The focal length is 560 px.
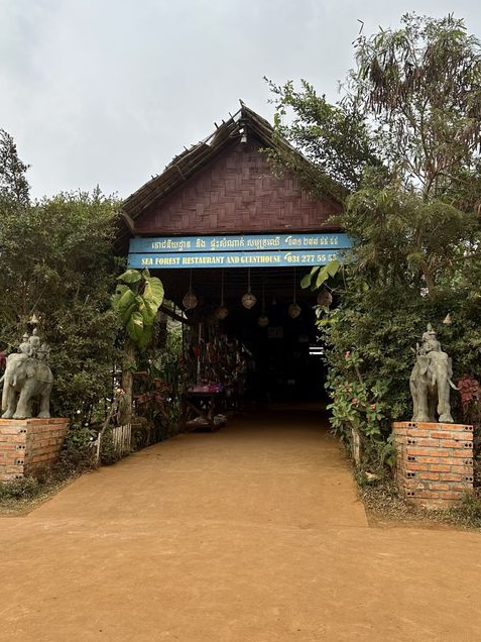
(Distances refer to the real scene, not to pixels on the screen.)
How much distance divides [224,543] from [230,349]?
31.1 ft

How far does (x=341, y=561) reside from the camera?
11.7ft

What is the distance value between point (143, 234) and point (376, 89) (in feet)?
11.7

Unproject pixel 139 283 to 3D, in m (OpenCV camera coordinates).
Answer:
(-1.35, -0.52, 7.59)

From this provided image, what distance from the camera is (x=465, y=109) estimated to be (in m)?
5.73

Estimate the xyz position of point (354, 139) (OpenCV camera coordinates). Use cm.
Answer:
(141, -224, 673)

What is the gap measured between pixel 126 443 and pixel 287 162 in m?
4.10

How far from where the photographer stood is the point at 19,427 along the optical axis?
5.67 m

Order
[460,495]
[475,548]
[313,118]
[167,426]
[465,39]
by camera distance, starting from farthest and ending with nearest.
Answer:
[167,426], [313,118], [465,39], [460,495], [475,548]

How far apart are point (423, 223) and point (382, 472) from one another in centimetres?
245

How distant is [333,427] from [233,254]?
8.46 feet

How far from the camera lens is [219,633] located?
2565 mm

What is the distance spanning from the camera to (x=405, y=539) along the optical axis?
4.11 meters

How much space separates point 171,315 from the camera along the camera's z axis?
366 inches

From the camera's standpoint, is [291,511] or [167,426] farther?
[167,426]

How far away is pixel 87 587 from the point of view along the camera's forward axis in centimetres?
316

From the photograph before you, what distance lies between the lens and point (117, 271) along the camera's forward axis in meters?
7.57

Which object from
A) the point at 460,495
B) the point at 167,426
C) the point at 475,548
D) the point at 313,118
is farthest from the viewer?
the point at 167,426

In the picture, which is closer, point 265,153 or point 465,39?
point 465,39

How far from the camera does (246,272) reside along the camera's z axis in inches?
390

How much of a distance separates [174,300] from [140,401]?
9.21ft

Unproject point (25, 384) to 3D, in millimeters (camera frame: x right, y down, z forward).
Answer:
(-2204, 639, 5918)

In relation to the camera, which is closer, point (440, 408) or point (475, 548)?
point (475, 548)
